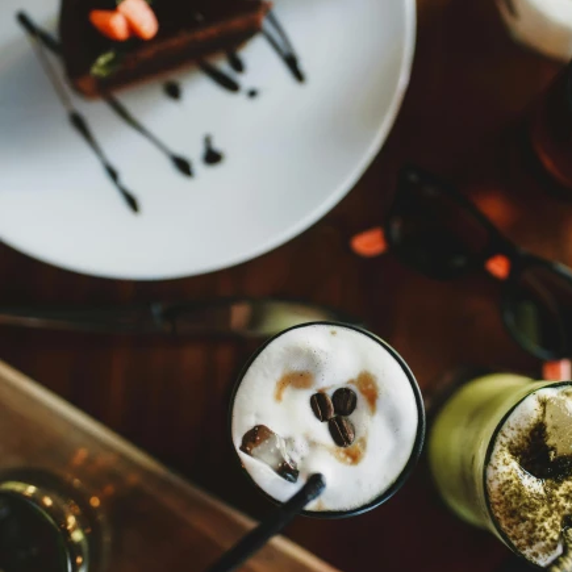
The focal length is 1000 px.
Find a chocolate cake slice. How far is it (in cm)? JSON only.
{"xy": [172, 41], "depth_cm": 53.9}
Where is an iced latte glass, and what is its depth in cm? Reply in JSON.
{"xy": [328, 417], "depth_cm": 42.9}
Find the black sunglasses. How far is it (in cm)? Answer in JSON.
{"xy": [481, 245], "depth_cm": 54.0}
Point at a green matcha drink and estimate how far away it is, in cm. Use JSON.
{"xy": [552, 468], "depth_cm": 43.0}
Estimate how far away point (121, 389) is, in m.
0.535
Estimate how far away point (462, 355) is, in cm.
54.1
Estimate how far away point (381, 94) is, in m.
0.513
